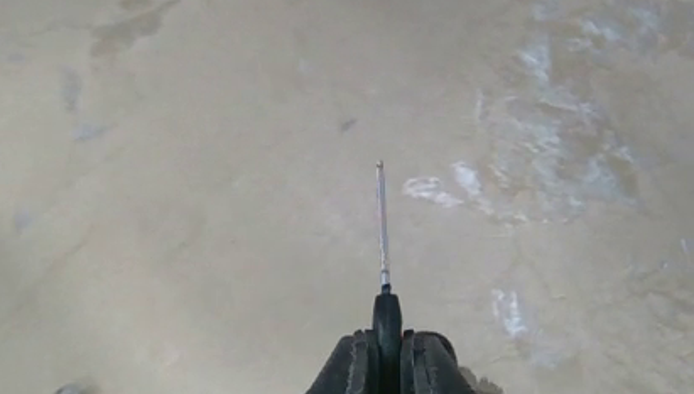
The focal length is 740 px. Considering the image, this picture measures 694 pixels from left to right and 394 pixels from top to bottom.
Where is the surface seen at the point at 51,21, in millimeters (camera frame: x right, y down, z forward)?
(-214, -128, 546)

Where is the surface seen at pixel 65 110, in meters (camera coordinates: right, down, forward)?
(-0.190, -0.059, 0.510)

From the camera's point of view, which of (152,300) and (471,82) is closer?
(471,82)

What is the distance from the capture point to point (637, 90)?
1.135ft

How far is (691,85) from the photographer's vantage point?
336 mm

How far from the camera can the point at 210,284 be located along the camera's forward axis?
0.415m

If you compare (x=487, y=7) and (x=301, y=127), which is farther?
(x=301, y=127)

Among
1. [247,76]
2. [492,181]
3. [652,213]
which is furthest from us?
[247,76]

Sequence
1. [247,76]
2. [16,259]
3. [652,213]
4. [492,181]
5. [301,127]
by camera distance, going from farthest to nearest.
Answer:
[16,259]
[247,76]
[301,127]
[492,181]
[652,213]

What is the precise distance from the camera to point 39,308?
462mm

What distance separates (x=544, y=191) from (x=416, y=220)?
0.066 metres

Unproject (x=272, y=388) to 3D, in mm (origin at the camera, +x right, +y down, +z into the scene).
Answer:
(-37, 97, 379)

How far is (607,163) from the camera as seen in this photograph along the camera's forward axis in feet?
1.121

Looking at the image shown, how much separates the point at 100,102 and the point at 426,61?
22.8 centimetres

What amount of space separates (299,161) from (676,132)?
0.199m

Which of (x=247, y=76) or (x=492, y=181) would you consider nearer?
(x=492, y=181)

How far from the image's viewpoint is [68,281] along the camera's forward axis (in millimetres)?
459

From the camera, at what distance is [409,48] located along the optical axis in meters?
0.409

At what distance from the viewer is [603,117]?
34.9 centimetres

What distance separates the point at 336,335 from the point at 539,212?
0.118m

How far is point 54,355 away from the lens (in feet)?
1.461

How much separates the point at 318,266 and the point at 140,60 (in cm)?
20.4

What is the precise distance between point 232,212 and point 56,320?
13.0 centimetres
